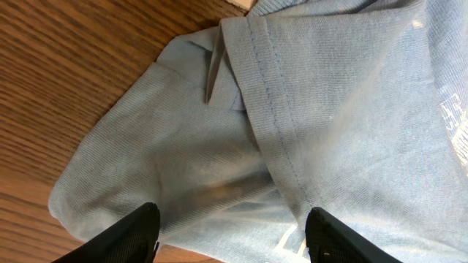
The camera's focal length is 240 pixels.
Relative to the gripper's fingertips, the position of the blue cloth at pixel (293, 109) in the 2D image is higher.
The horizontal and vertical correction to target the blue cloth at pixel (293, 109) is 2.4 cm to the right and 3.9 cm up.
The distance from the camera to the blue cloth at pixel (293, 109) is 9.2 cm.
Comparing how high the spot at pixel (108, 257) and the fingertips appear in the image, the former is lower.
